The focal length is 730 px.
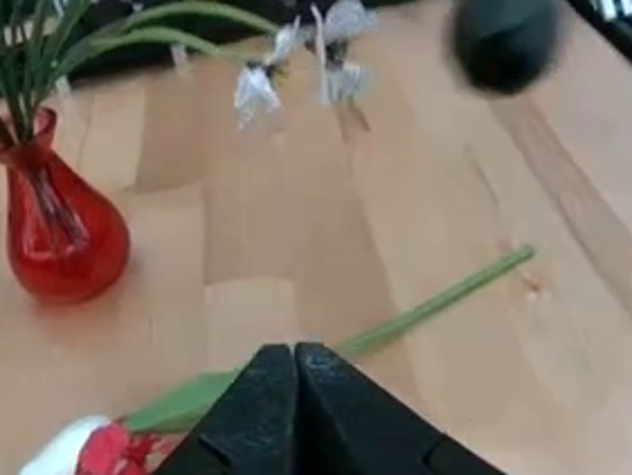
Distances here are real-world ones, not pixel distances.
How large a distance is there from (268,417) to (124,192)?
42.6 cm

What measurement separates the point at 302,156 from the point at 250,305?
0.137 meters

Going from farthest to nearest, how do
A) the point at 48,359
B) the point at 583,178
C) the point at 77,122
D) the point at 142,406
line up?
the point at 77,122 → the point at 583,178 → the point at 48,359 → the point at 142,406

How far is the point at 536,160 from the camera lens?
0.444 metres

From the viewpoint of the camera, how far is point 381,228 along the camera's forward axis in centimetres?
41.6

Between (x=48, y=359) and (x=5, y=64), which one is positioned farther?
(x=48, y=359)

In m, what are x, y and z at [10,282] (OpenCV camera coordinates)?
(-0.188, 0.028, 0.425)

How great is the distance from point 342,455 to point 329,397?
0.039 feet

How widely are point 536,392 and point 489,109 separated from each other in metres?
0.228

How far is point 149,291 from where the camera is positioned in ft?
1.317

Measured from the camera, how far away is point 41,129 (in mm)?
352

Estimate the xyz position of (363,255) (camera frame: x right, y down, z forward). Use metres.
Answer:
(0.023, 0.010, 0.399)

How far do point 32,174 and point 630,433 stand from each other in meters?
0.296

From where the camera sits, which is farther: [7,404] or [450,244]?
[450,244]

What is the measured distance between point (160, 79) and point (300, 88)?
131 mm

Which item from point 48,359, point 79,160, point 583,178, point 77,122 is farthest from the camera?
point 77,122

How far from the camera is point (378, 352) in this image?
34.6cm

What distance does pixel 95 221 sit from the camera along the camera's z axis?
1.279 feet

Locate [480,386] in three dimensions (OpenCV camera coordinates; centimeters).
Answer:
(6.8, 6.4, 32.4)

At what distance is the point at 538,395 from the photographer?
318mm

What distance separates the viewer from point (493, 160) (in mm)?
450

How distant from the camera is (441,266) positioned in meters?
0.385

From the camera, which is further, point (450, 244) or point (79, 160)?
point (79, 160)
